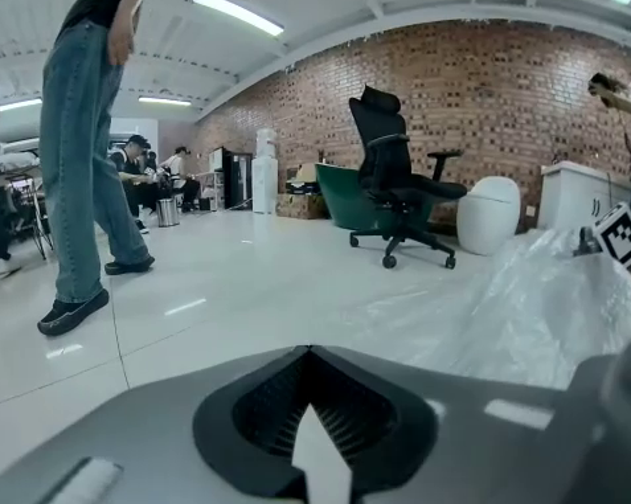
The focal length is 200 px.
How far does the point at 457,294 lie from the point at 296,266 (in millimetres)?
716

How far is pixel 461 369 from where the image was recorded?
1.198 feet

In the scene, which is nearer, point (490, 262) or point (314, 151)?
point (490, 262)

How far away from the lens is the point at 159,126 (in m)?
3.61

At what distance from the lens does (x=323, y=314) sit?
0.59m

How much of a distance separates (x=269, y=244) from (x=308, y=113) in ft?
7.25

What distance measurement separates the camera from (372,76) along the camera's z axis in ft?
6.09

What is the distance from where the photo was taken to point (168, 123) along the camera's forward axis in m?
3.77

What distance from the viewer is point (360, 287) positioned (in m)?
0.77

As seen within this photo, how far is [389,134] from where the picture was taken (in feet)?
3.95

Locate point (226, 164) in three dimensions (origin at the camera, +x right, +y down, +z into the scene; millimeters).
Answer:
(-1592, -1587, 3272)

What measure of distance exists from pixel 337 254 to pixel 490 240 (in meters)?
1.10

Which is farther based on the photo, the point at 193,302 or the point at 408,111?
the point at 408,111

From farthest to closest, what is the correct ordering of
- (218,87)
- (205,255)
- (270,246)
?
(218,87)
(270,246)
(205,255)

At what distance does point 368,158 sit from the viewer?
1093mm

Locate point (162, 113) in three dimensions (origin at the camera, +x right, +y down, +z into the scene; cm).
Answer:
(-368.7, -339.6, 352.9)

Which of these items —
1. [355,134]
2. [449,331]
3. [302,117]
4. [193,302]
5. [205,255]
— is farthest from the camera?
[302,117]

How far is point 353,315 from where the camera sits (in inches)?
23.24

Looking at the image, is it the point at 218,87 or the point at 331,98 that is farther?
the point at 218,87

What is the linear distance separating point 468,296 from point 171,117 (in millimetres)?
6320

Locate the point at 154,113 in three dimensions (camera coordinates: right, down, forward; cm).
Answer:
(-379.5, -332.6, 337.1)

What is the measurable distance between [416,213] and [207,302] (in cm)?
119.0

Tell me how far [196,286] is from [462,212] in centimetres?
169.7
